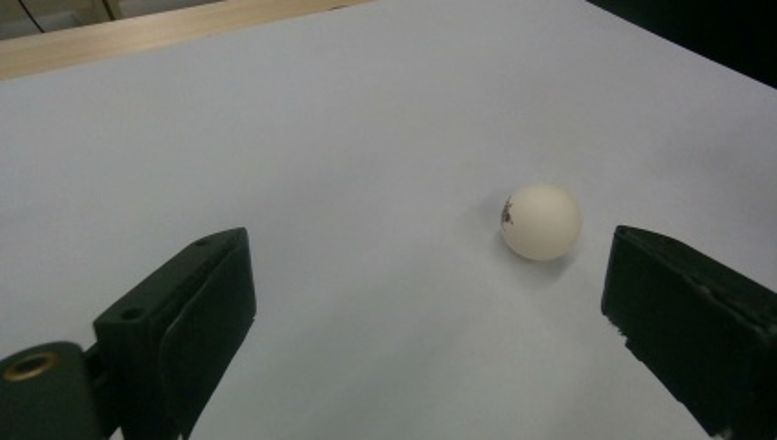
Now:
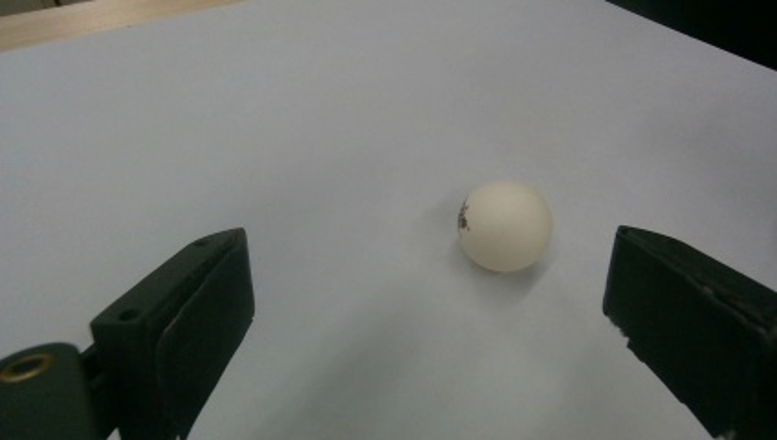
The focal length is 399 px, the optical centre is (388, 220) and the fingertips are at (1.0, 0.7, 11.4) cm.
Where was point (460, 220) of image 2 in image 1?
[504, 216]
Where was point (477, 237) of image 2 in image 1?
[518, 230]
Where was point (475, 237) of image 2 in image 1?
[517, 230]
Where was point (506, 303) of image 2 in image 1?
[538, 288]
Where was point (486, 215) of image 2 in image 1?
[527, 211]
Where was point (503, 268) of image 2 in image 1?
[539, 257]
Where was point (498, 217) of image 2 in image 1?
[536, 214]
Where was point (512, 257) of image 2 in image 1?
[546, 248]
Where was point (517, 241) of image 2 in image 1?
[551, 234]
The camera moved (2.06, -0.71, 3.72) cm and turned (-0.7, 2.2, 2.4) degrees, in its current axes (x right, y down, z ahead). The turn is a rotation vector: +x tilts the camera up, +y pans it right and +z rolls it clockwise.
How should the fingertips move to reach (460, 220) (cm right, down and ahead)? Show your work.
Match in image 1: (504, 216)
Lens distortion: small
With the camera's turn undone = (504, 216) rotated by (0.7, -2.2, -2.4) degrees = (487, 207)
Parallax in x = 487 - 460 = 27 px
Pixels from centre = 487 - 388 = 99 px
Depth = (focal length * move right - pixels from centre * move ahead) / parallax = (399 * 2.06 - 99 * 3.72) / 27 = (821.94 - 368.28) / 27 = 453.66 / 27 = 16.8 cm
Right of the camera = (x - centre x) * depth / focal length = (460 - 388) * 16.8 / 399 = 3.0 cm
Down from the camera = (y - centre y) * depth / focal length = (220 - 220) * 16.8 / 399 = 0.0 cm
Offset = (right, down, depth) - fingertips = (3.0, 0.0, 16.8) - (1.0, 0.7, 11.4) = (2.0, -0.7, 5.4) cm
Between the fingers? no
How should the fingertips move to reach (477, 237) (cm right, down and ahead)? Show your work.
Match in image 1: (518, 230)
Lens distortion: small
With the camera's turn undone = (518, 230) rotated by (0.7, -2.2, -2.4) degrees = (501, 220)
Parallax in x = 501 - 477 = 24 px
Pixels from centre = 501 - 388 = 113 px
Depth = (focal length * move right - pixels from centre * move ahead) / parallax = (399 * 2.06 - 113 * 3.72) / 24 = (821.94 - 420.36) / 24 = 401.58 / 24 = 16.7 cm
Right of the camera = (x - centre x) * depth / focal length = (477 - 388) * 16.7 / 399 = 3.7 cm
Down from the camera = (y - centre y) * depth / focal length = (237 - 220) * 16.7 / 399 = 0.7 cm
Offset = (right, down, depth) - fingertips = (3.7, 0.7, 16.7) - (1.0, 0.7, 11.4) = (2.7, 0.0, 5.3) cm
Between the fingers? no
